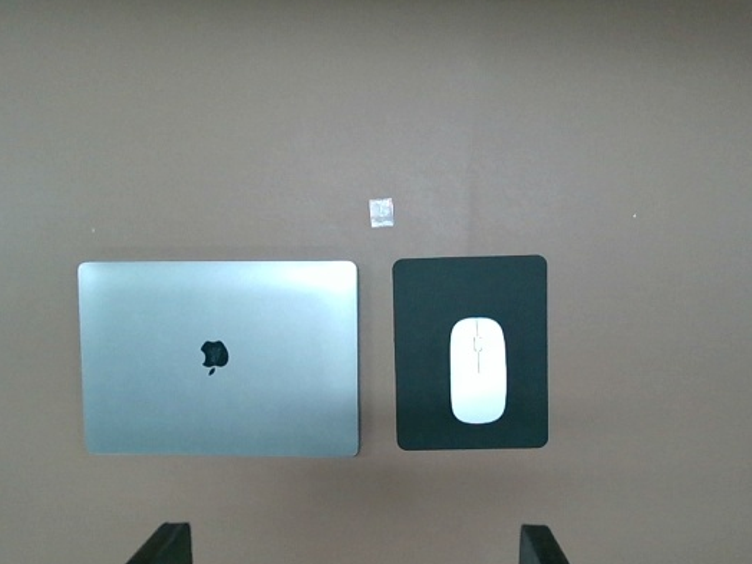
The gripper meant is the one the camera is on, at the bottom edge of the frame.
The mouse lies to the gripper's right.
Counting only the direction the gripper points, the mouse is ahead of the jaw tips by 43 cm.
